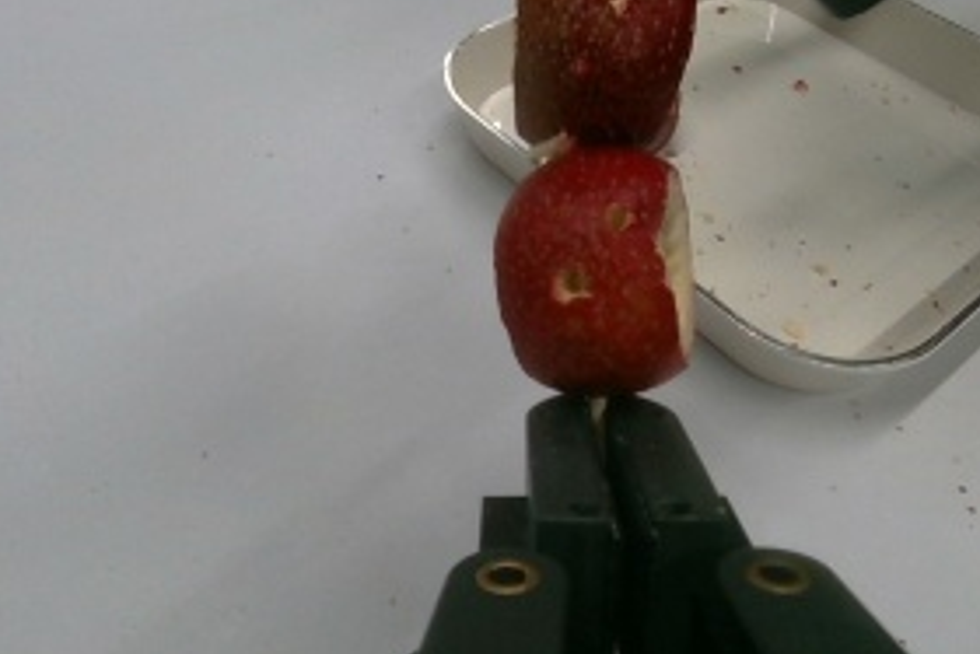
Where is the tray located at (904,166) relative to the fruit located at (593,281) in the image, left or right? Right.
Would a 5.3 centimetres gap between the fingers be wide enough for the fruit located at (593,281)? Yes.
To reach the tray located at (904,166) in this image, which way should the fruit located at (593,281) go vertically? Up.
